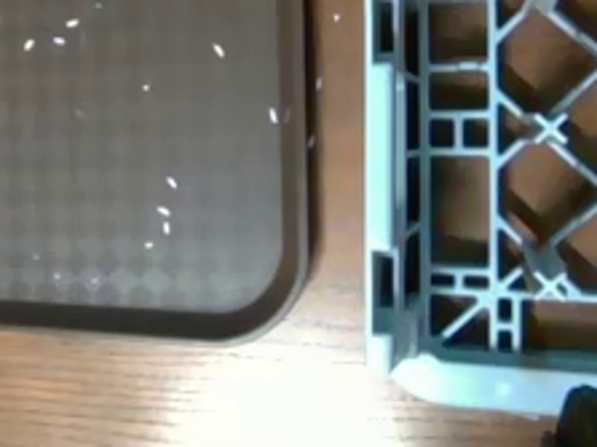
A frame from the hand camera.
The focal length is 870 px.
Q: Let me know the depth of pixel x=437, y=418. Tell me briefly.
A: Depth: 42.3 centimeters.
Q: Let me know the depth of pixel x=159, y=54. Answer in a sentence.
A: Pixel x=159, y=54 sits about 42.7 centimeters away.
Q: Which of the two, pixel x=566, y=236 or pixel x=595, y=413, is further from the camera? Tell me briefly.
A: Pixel x=566, y=236.
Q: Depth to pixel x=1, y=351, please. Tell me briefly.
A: About 46.4 centimeters from the camera.
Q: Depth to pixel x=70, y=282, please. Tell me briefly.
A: Estimated at 44.9 centimeters.
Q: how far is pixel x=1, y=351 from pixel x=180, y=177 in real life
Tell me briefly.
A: Straight line: 14.4 centimeters.
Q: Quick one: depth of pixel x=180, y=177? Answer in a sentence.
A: It's 43.2 centimeters away.
